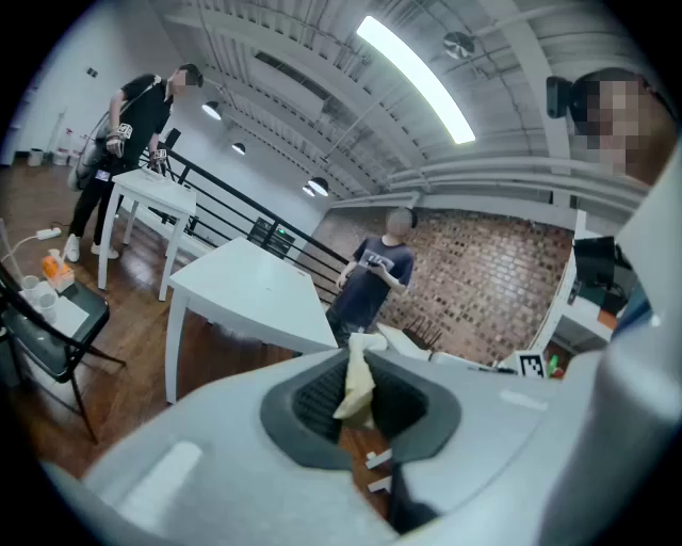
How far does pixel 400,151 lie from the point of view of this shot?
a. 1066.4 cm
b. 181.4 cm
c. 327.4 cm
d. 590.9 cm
b.
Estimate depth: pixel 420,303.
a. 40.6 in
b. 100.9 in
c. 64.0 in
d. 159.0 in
c.
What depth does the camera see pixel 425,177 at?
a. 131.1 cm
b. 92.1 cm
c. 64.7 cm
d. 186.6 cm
d.
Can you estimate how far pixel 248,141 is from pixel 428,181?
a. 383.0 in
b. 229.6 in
b.
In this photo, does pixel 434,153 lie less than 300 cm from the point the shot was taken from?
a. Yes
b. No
a.
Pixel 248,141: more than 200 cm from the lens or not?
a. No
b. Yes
b.
